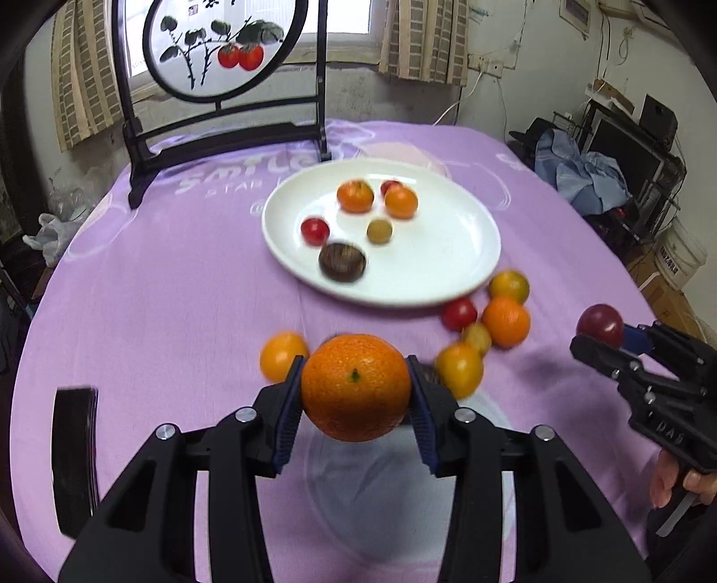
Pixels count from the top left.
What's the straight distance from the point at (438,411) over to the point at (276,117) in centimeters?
113.2 cm.
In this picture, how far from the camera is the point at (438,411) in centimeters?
8.0 cm.
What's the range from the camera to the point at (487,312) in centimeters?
21.0 cm.
